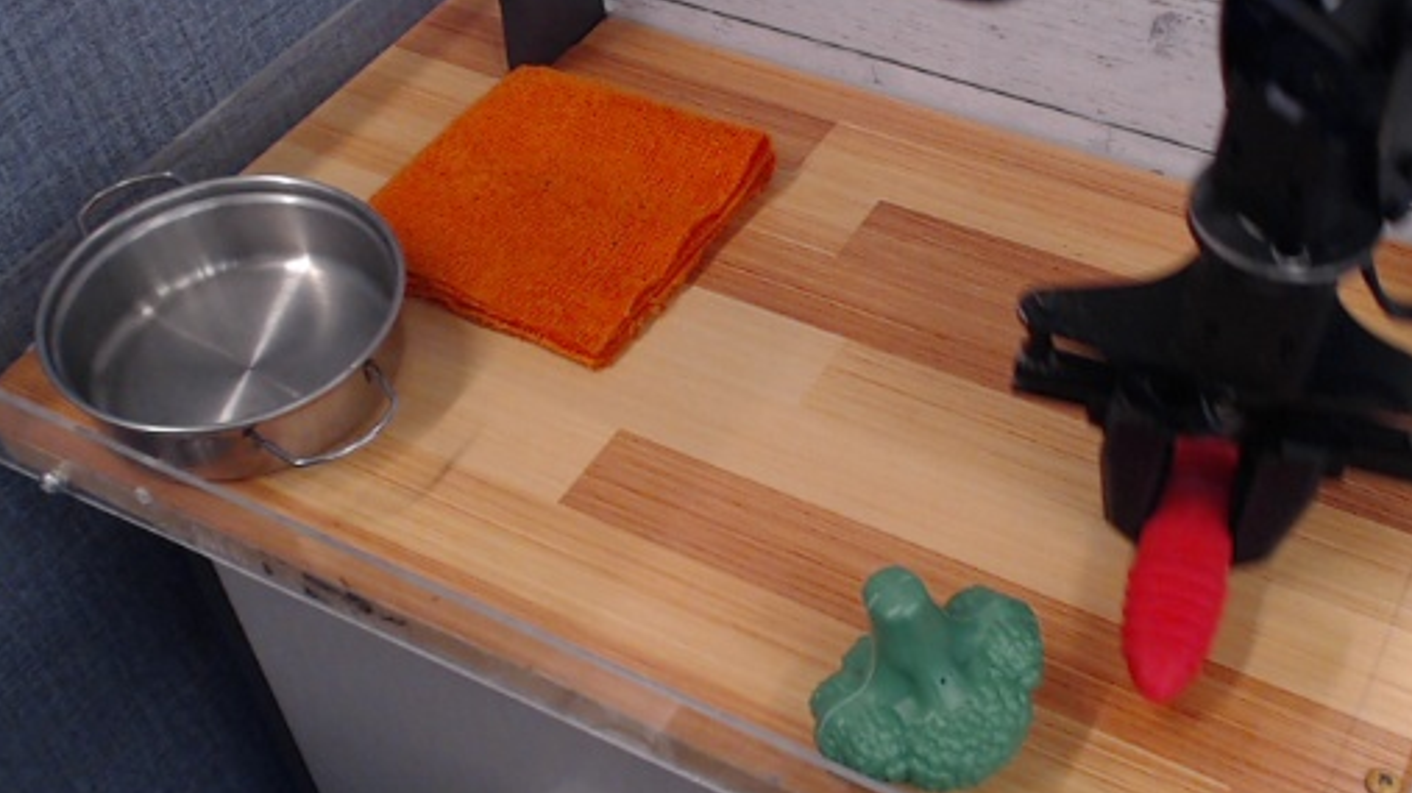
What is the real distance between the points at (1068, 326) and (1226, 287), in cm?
4.3
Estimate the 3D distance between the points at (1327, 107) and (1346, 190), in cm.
1.9
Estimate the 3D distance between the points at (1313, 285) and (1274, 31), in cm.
5.2
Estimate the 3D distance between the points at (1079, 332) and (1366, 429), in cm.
7.2
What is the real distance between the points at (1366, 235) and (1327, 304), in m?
0.017
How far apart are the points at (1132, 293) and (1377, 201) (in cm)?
7.7
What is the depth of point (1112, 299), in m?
0.395
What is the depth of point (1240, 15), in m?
0.330
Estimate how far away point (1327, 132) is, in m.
0.319
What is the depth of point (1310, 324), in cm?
36.0
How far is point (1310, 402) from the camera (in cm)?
37.9
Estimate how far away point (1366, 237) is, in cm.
34.6
